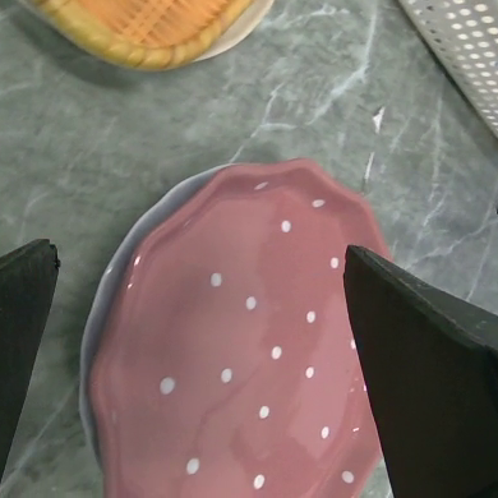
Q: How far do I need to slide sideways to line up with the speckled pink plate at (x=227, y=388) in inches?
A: 0.4 in to the right
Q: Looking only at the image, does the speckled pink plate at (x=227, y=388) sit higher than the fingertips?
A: no
